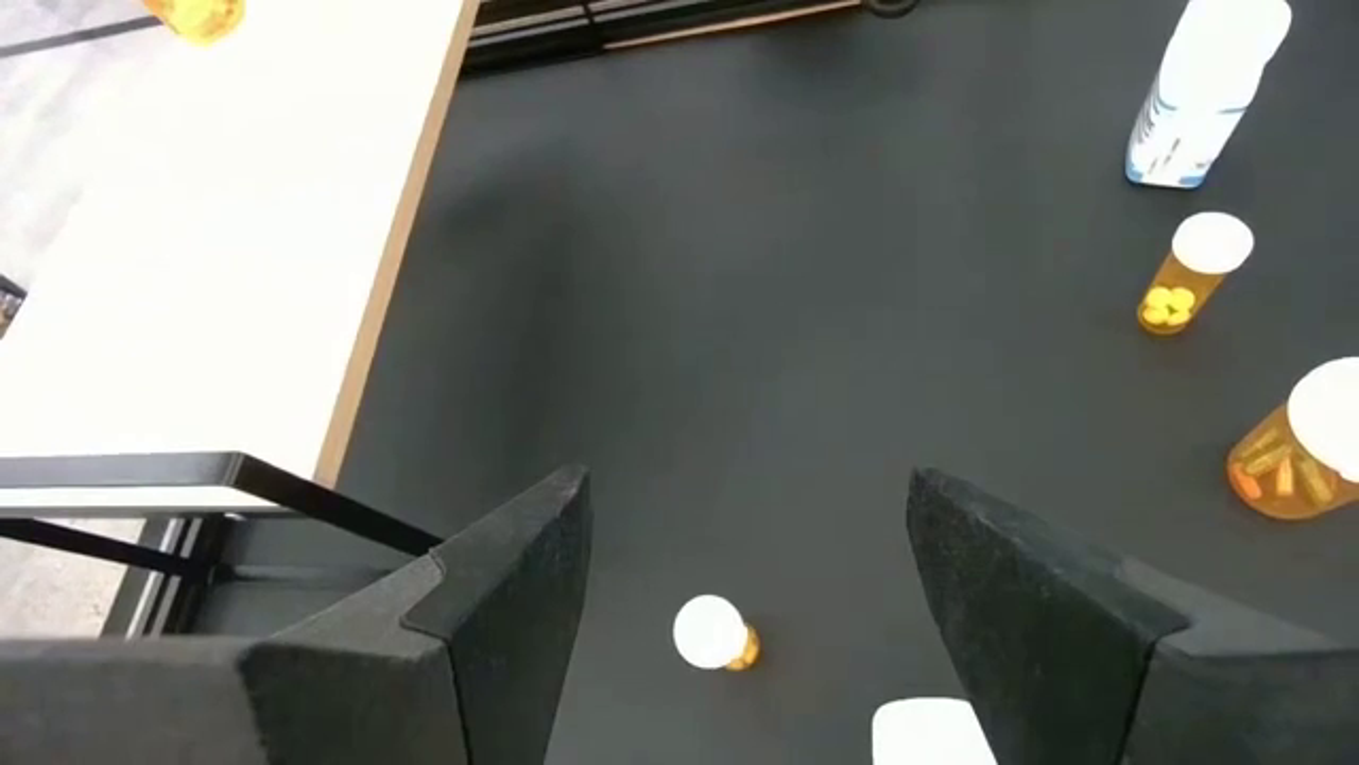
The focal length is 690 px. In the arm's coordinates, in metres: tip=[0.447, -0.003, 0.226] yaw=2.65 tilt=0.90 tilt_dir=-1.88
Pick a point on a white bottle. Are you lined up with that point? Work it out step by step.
White bottle: at (1228, 30)
Where the gripper would land if it went straight down: (827, 690)
Gap right in the picture ≈ 0.203 m
Gap up in the picture ≈ 0.247 m
Picture right, in the arm's axes = (cos(yaw), sin(yaw)) = (cos(2.65), sin(2.65)) = (-0.882, 0.472)
Picture up, in the arm's axes = (-sin(yaw), cos(yaw)) = (-0.472, -0.882)
Move = gap right × picture right + gap up × picture up = 0.203 × (-0.882, 0.472) + 0.247 × (-0.472, -0.882) = (-0.296, -0.122) m
Goal = tip + move = (0.447, -0.003) + (-0.296, -0.122) = (0.151, -0.125) m
Distance to move = √((-0.296)² + (-0.122)²) = 0.320 m
Lined up (within 0.02 m)? 0.320 ≥ 0.02, so no
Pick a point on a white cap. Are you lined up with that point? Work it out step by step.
White cap: at (1215, 241)
Where the gripper would land if it went straight down: (827, 690)
Gap right in the picture ≈ 0.178 m
Gap up in the picture ≈ 0.157 m
Picture right, in the arm's axes = (cos(yaw), sin(yaw)) = (cos(2.65), sin(2.65)) = (-0.882, 0.472)
Picture up, in the arm's axes = (-sin(yaw), cos(yaw)) = (-0.472, -0.882)
Move = gap right × picture right + gap up × picture up = 0.178 × (-0.882, 0.472) + 0.157 × (-0.472, -0.882) = (-0.231, -0.054) m
Goal = tip + move = (0.447, -0.003) + (-0.231, -0.054) = (0.216, -0.057) m
Distance to move = √((-0.231)² + (-0.054)²) = 0.237 m
Lined up (within 0.02 m)? 0.237 ≥ 0.02, so no
